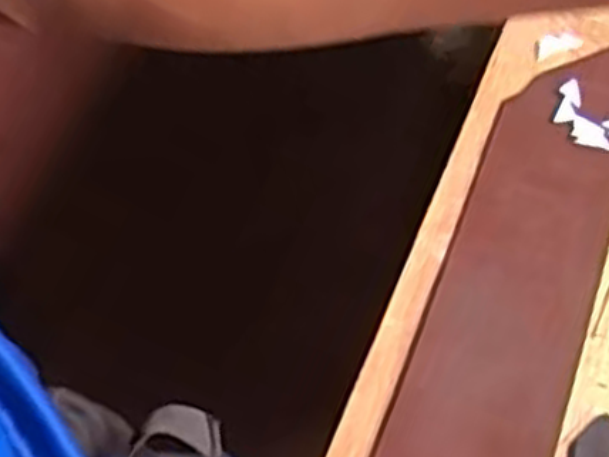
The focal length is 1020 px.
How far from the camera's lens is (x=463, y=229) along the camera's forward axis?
0.68 metres

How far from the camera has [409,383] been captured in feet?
2.04

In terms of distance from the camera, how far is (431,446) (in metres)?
0.60

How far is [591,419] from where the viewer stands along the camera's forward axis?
23.17 inches

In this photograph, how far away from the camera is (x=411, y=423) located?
2.004ft

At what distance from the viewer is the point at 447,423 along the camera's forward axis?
60.6cm

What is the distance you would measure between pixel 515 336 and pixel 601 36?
0.26 m

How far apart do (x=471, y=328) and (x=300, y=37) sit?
0.30m

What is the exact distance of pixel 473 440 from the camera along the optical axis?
1.958 ft

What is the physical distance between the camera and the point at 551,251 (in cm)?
65.2

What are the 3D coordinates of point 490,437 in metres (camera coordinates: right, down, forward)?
(0.110, 0.122, 0.595)

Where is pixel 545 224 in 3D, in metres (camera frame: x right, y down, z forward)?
(0.162, -0.003, 0.667)

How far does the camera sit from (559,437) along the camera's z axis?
583 millimetres

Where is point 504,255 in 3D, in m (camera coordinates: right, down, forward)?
(0.132, 0.018, 0.660)
